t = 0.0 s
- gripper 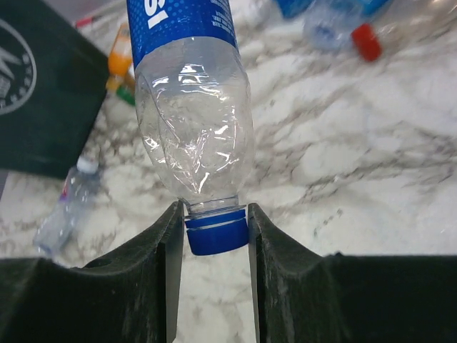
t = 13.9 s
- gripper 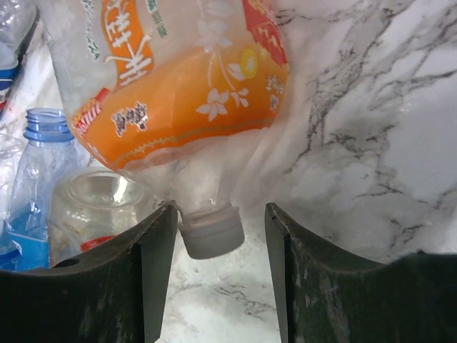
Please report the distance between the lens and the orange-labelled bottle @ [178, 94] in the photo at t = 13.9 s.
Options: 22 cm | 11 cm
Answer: 11 cm
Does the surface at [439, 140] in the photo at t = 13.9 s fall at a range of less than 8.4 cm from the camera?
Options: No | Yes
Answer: No
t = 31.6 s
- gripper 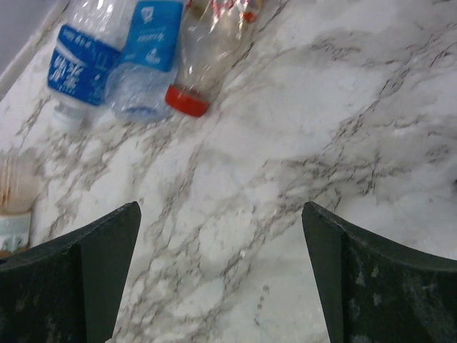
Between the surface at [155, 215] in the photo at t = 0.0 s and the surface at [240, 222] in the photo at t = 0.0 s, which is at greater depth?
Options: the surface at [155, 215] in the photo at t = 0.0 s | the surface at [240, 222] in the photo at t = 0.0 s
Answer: the surface at [155, 215] in the photo at t = 0.0 s
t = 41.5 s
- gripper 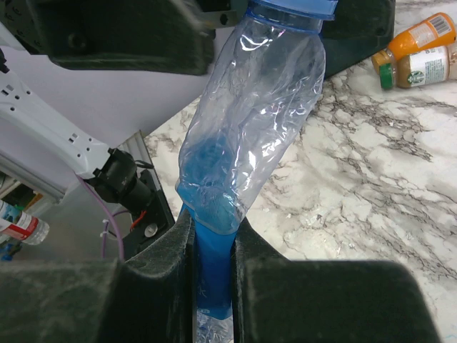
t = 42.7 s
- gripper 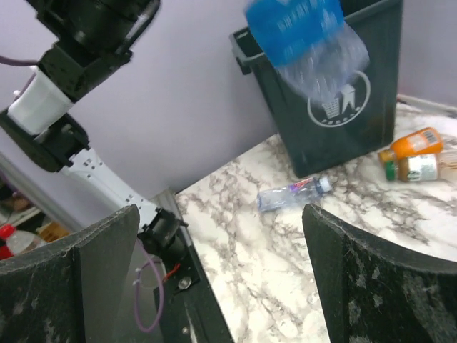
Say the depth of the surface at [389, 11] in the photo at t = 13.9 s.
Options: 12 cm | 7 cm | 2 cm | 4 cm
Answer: 12 cm
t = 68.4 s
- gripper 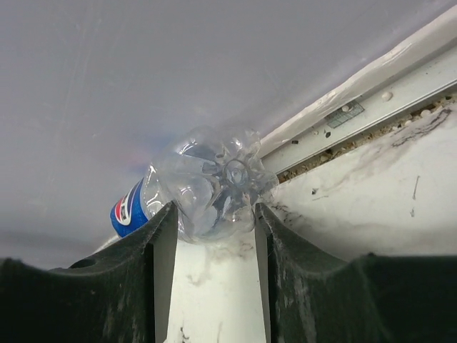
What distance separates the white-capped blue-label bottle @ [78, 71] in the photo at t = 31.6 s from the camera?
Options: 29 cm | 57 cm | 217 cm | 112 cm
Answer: 29 cm
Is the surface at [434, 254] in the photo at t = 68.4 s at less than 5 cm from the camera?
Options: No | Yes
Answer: No
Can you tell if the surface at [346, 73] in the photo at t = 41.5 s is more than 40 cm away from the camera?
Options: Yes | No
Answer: Yes
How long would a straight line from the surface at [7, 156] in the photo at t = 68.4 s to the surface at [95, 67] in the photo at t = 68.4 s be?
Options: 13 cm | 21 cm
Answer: 13 cm
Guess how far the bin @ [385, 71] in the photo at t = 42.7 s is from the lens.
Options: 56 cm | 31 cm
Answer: 56 cm
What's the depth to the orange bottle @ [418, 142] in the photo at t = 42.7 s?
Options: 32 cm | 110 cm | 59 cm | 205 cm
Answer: 59 cm
